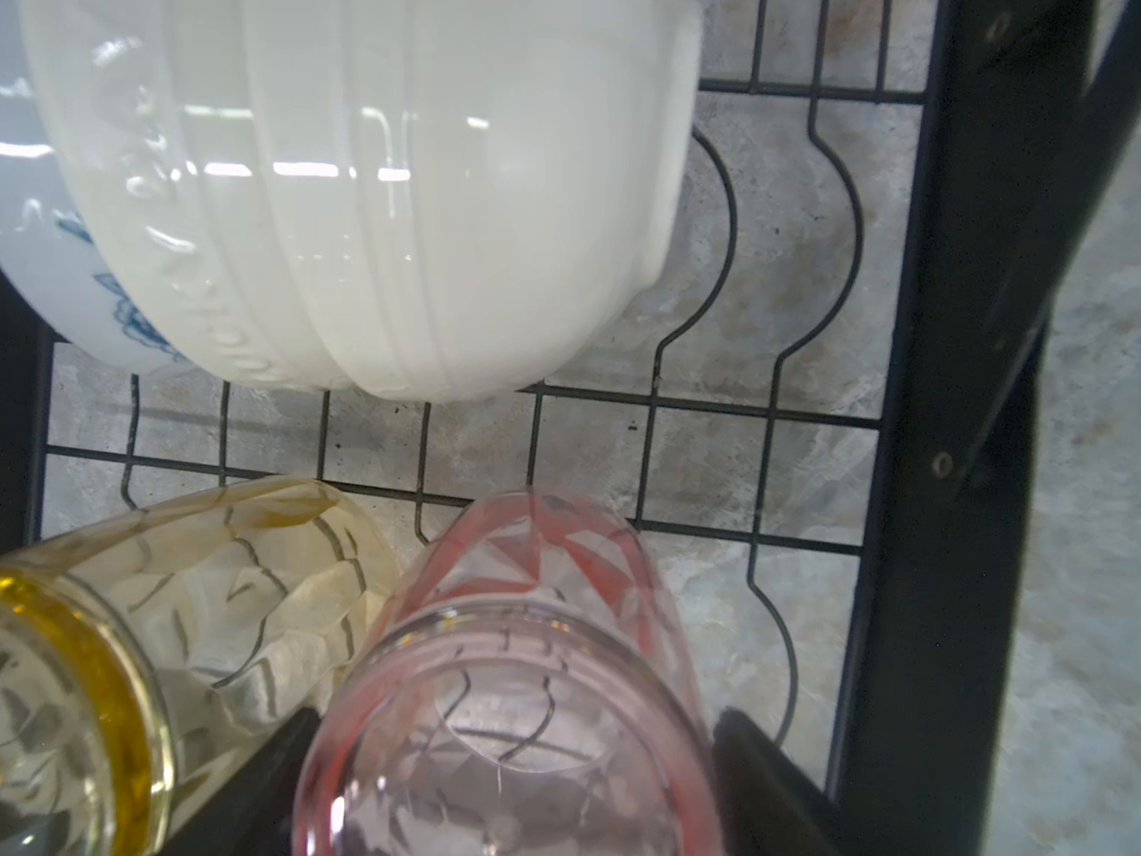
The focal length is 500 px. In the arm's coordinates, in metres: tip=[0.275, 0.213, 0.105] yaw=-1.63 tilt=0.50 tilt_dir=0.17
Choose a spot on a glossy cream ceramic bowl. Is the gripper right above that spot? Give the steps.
Glossy cream ceramic bowl: pixel (374, 189)
Spot straight below the gripper: (544, 601)
Gap right in the image ~ -0.017 m
Gap up in the image ~ 0.087 m
Image right, in the arm's axes = (cos(yaw), sin(yaw)) = (cos(-1.63), sin(-1.63)) = (-0.059, -0.998)
Image up, in the arm's axes = (-sin(yaw), cos(yaw)) = (0.998, -0.059)
Move = gap right * image right + gap up * image up = -0.017 * (-0.059, -0.998) + 0.087 * (0.998, -0.059) = (0.088, 0.012) m
Goal = tip + move = (0.275, 0.213) + (0.088, 0.012) = (0.363, 0.225) m
Length of the move = sqrt(0.088**2 + 0.012**2) = 0.089 m
Lined up (within 0.02 m)? 0.089 >= 0.02, so no
